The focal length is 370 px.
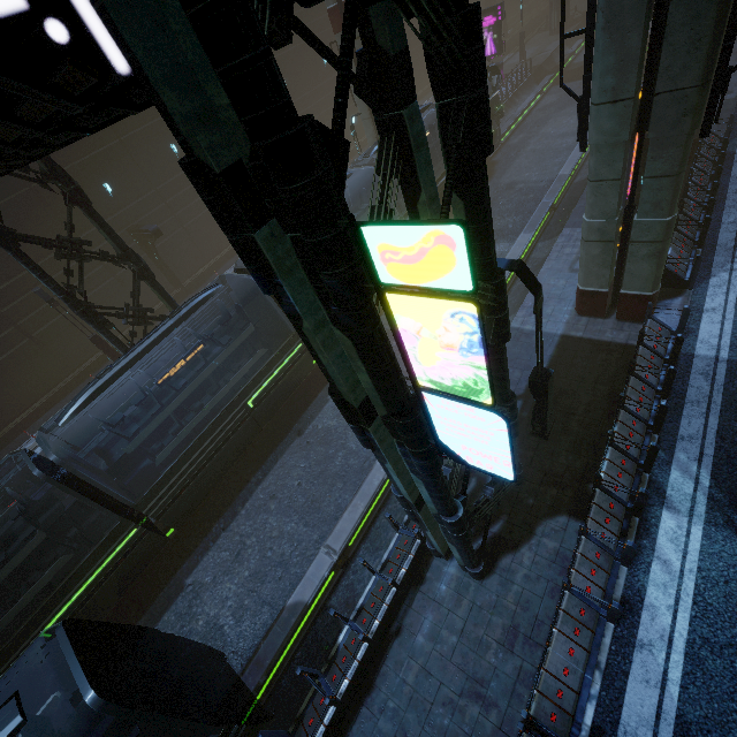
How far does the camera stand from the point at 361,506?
11.4 m

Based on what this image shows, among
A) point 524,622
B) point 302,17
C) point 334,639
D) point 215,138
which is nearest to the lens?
point 215,138

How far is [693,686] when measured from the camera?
6.58m

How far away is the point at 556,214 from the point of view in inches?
772

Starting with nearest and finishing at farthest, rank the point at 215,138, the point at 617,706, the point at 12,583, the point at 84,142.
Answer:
1. the point at 215,138
2. the point at 617,706
3. the point at 12,583
4. the point at 84,142

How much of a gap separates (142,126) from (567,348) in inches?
1135

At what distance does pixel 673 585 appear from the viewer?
24.8 feet

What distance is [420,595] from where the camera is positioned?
894 cm

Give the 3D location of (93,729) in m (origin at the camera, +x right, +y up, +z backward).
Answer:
(-4.79, -6.29, -6.42)

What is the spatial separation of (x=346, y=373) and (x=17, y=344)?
26670 millimetres

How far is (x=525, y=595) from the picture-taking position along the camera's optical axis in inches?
325

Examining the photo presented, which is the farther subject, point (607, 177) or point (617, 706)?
point (607, 177)

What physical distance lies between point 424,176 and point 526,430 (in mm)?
8433

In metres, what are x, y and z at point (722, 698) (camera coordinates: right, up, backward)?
(6.14, -5.72, -6.39)

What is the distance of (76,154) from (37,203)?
3686 mm

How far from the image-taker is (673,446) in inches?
366

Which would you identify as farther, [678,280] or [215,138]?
[678,280]

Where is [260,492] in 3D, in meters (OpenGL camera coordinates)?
(-4.08, -4.69, -13.95)

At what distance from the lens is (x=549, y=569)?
27.7ft

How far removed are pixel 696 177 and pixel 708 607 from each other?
16.3 m

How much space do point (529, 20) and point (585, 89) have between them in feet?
208

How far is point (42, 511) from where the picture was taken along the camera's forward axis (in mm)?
10852

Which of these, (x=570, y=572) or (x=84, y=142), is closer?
(x=570, y=572)
